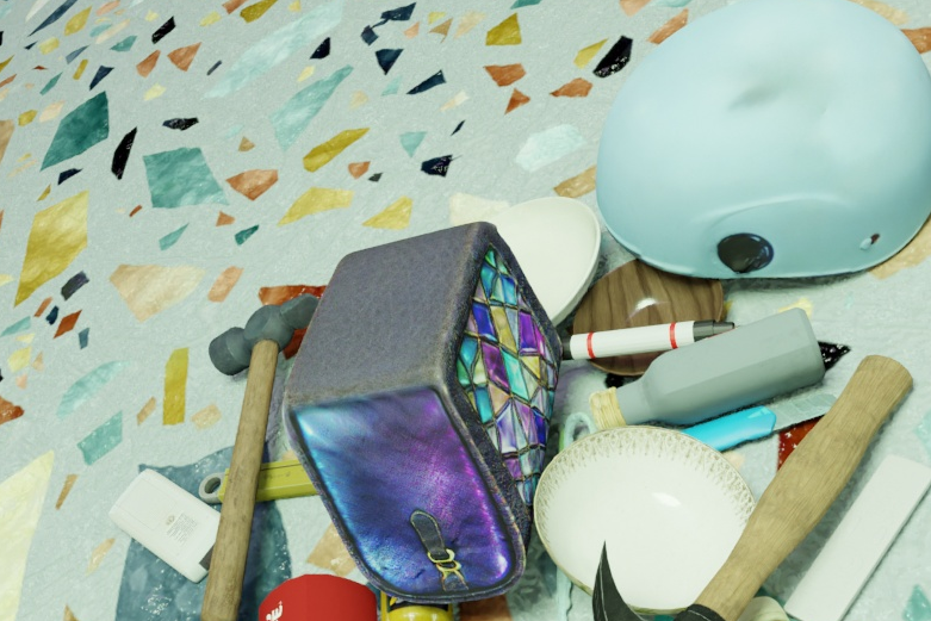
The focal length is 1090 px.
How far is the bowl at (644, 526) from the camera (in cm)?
72.4
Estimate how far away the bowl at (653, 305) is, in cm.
85.8
